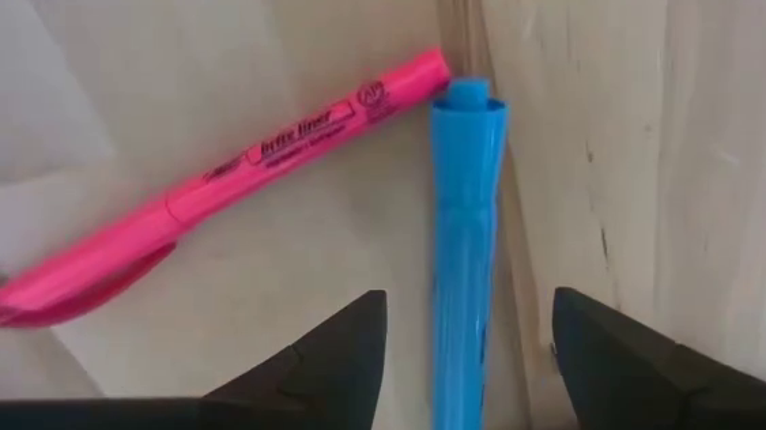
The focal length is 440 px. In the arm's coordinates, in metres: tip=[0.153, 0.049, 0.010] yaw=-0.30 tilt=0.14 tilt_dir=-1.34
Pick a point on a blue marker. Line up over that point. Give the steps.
Blue marker: pixel (470, 117)
Where the gripper would land: (468, 282)
Offset right in the picture ≈ -0.001 m
Offset up in the picture ≈ 0.044 m
Picture right, in the arm's axes = (cos(yaw), sin(yaw)) = (cos(-0.30), sin(-0.30)) = (0.955, -0.296)
Picture up, in the arm's axes = (-sin(yaw), cos(yaw)) = (0.296, 0.955)
Move = offset right × picture right + offset up × picture up = -0.001 × (0.955, -0.296) + 0.044 × (0.296, 0.955) = (0.012, 0.042) m
Target = tip + move = (0.153, 0.049) + (0.012, 0.042) = (0.165, 0.091) m
Length of the move = √(0.012² + 0.042²) = 0.044 m
Lined up before the move (within 0.02 m)? 0.044 ≥ 0.02, so no
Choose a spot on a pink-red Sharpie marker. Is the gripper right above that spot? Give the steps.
Pink-red Sharpie marker: pixel (91, 271)
Where the gripper would land: (468, 282)
Offset right in the picture ≈ -0.100 m
Offset up in the picture ≈ 0.004 m
Picture right, in the arm's axes = (cos(yaw), sin(yaw)) = (cos(-0.30), sin(-0.30)) = (0.955, -0.296)
Picture up, in the arm's axes = (-sin(yaw), cos(yaw)) = (0.296, 0.955)
Move = offset right × picture right + offset up × picture up = -0.100 × (0.955, -0.296) + 0.004 × (0.296, 0.955) = (-0.094, 0.033) m
Target = tip + move = (0.153, 0.049) + (-0.094, 0.033) = (0.059, 0.082) m
Length of the move = √((-0.094)² + 0.033²) = 0.100 m
Lined up (within 0.02 m)? 0.100 ≥ 0.02, so no
